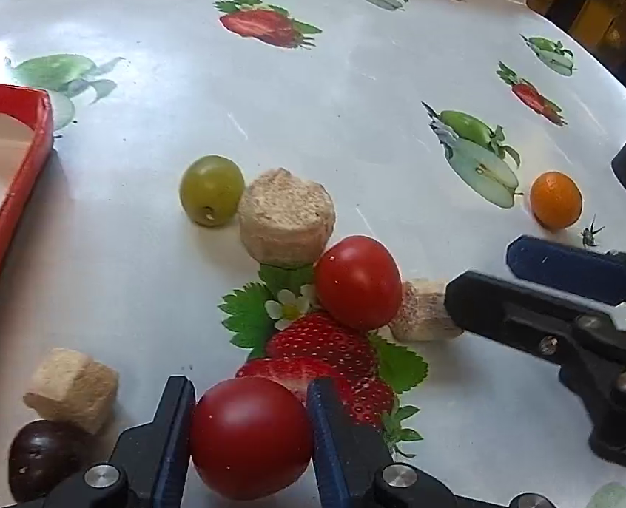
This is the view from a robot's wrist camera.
From the camera's point of view, which is nearer: the red tomato located at (251, 438) or the green grape located at (211, 190)?
1: the red tomato 2: the green grape
1: the red tomato

Quick one: depth of the dark plum located at (42, 456)?
1: 9.1 centimetres 2: 4.2 centimetres
1: 9.1 centimetres

Say whether the surface at (83, 465) sits closer to the lens than the surface at (501, 40) does.
1: No 2: Yes
2: Yes

How far into the scene is the table located at (142, 280), counting from the camera?
1: 4.1 centimetres 2: 15.5 centimetres 3: 6.4 centimetres 4: 9.9 centimetres
2: 15.5 centimetres

Between the surface at (215, 26) and the surface at (381, 414), which is nearer the lens?
1: the surface at (381, 414) 2: the surface at (215, 26)
1: the surface at (381, 414)

Which of the surface at (613, 276) and the surface at (366, 153) is at the front, depth-wise?
1: the surface at (613, 276) 2: the surface at (366, 153)
1: the surface at (613, 276)

